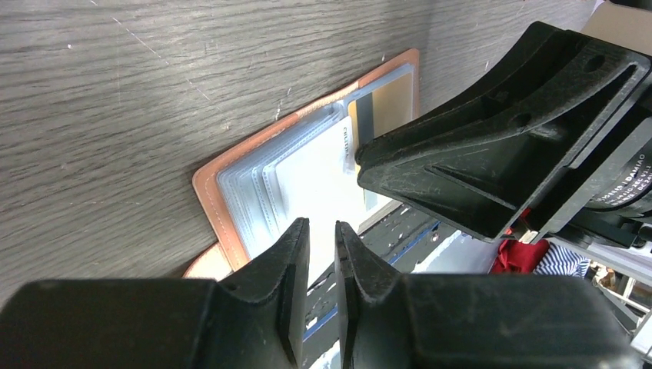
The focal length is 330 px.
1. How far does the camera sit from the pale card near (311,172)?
Looks like 169 millimetres.
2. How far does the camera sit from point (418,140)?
Looks like 186 millimetres.
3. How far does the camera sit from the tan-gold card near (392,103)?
Looks like 212 millimetres.
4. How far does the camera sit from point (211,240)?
Looks like 155 millimetres.
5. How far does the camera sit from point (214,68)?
Looks like 124 millimetres.
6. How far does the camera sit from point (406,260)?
Looks like 340 millimetres.
